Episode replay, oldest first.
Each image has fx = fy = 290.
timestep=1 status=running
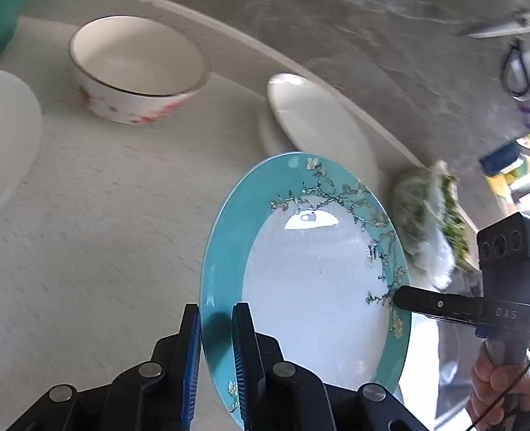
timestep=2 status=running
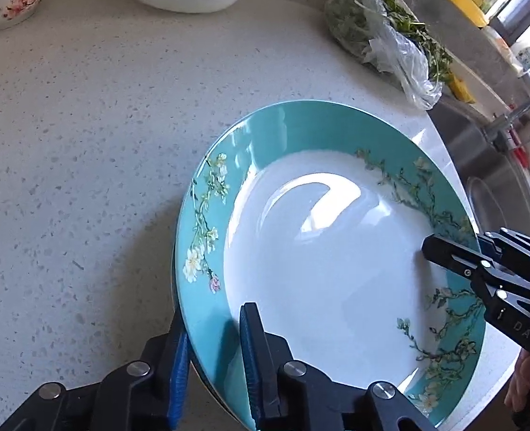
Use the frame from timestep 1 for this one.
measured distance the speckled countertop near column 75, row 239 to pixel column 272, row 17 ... 357 mm
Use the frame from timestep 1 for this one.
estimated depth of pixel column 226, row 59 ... 376 mm
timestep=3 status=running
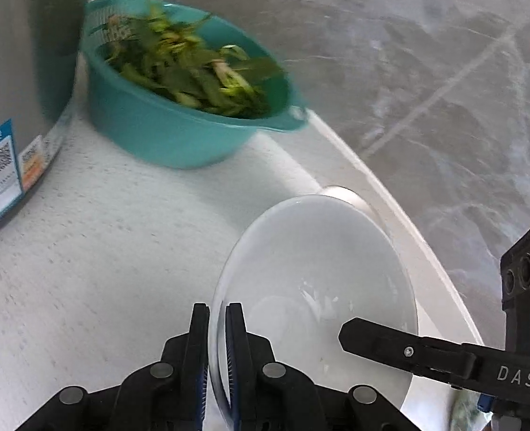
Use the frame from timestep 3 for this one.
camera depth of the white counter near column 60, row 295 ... 178 mm
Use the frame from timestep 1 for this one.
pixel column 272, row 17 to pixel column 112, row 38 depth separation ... 92 mm
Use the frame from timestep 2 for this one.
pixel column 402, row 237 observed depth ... 190 mm
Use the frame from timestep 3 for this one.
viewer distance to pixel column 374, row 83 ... 311 mm
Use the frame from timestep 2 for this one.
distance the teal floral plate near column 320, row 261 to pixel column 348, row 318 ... 36 mm
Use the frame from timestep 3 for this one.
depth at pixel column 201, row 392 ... 69 mm
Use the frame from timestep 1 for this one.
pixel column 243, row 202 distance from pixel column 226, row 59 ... 321 mm
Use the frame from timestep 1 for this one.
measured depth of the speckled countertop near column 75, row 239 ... 206 mm
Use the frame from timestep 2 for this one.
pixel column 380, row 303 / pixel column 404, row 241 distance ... 50 mm
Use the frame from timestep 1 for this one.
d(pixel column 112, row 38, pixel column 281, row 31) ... 225 mm
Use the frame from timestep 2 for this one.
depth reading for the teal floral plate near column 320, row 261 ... 163 mm
